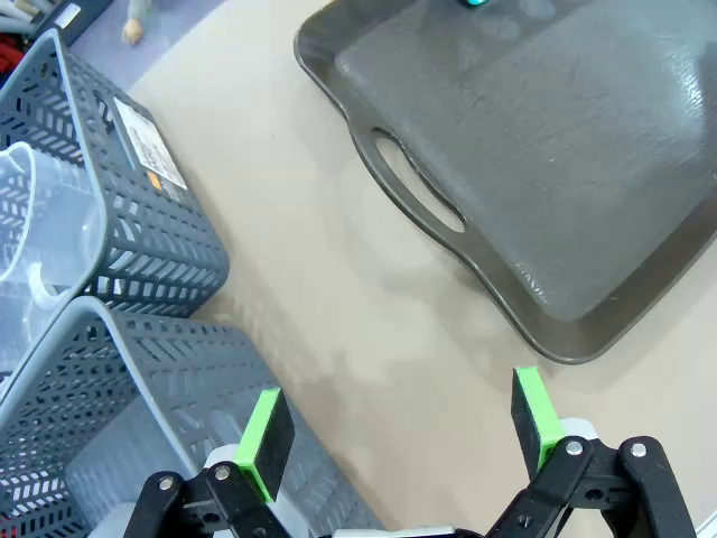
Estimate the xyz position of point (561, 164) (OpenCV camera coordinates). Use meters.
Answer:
(0.126, -0.070, 0.228)

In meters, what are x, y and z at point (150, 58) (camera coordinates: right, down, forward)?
(-0.975, -1.003, 1.520)

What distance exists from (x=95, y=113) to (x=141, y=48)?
75.12 inches

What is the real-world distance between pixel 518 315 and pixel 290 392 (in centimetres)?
15.2

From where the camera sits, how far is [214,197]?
11.30 inches

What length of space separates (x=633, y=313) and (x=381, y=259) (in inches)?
6.10

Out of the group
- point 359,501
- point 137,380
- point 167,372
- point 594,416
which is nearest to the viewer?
point 137,380

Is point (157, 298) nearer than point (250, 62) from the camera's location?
Yes

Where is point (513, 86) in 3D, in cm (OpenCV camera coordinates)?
(10.1, -12.6, 23.8)

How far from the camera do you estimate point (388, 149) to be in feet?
0.832

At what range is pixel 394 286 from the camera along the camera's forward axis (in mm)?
250

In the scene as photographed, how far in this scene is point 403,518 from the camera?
9.21 inches

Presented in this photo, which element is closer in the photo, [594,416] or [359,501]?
[594,416]

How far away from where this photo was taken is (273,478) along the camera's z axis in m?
0.115

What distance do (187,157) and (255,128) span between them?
2.52 inches

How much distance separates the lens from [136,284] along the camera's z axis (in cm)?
19.0

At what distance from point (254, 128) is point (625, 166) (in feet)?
0.859

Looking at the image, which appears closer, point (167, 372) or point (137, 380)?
point (137, 380)

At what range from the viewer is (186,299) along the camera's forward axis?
251 millimetres

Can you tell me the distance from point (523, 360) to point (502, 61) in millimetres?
198

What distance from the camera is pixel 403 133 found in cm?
25.3

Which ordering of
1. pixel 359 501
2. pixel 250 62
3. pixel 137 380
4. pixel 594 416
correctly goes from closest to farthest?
pixel 137 380
pixel 594 416
pixel 359 501
pixel 250 62

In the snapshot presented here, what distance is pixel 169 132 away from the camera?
0.305m
